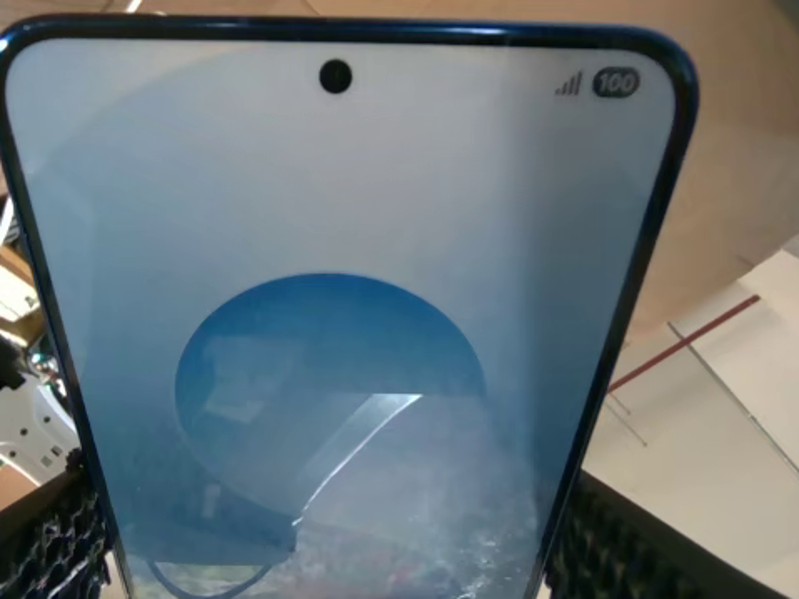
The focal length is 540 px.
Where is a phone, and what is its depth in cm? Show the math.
Position in the image: (344, 202)
Opposite edges: (45, 307), (631, 307)
Apparent span = 631 - 45 = 586 px
Real span ~ 7.8 cm
Distance from the camera = focal length * real span / apparent span = 540 * 7.8 / 586 = 7.2 cm
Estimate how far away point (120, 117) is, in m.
0.06
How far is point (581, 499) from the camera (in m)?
0.08
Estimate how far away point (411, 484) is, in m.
0.09
